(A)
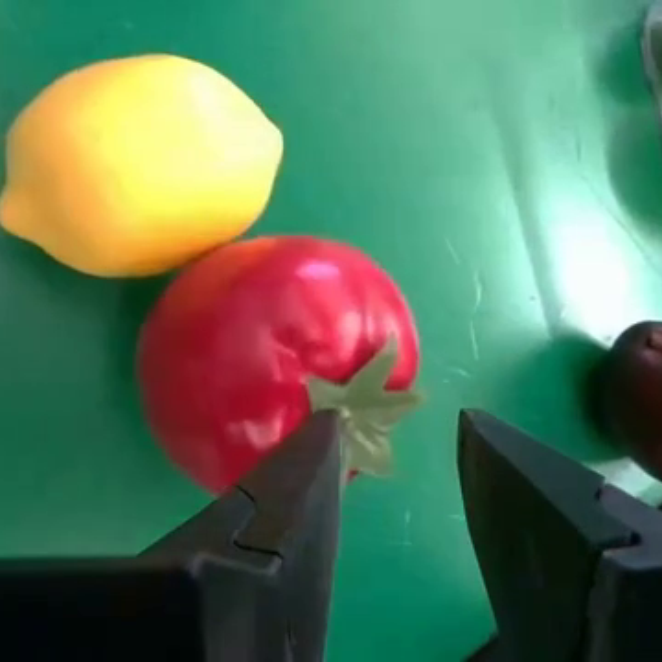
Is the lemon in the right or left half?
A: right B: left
B

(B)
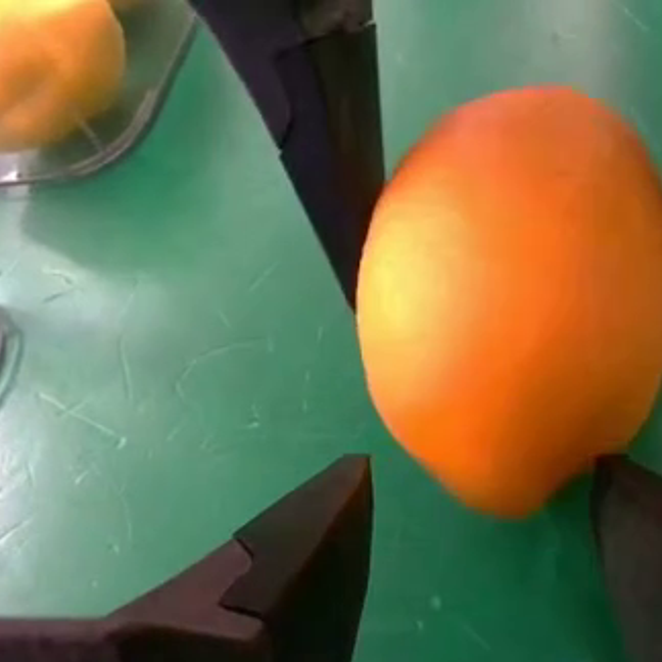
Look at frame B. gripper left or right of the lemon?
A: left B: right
B

